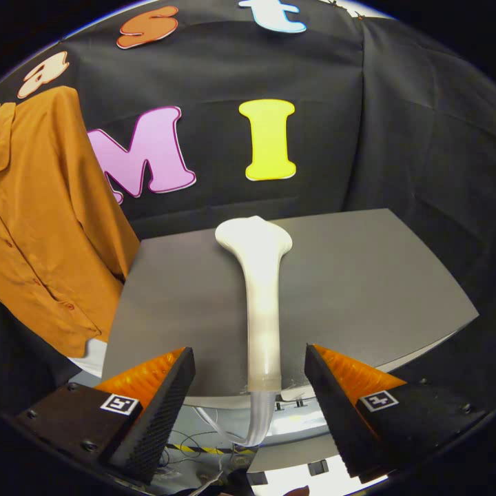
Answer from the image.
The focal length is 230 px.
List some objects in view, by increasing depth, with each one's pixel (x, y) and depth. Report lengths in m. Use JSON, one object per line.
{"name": "white plastic bone", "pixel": [259, 245], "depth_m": 0.295}
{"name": "purple letter", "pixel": [154, 145], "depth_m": 0.528}
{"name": "yellow letter", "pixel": [267, 118], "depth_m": 0.536}

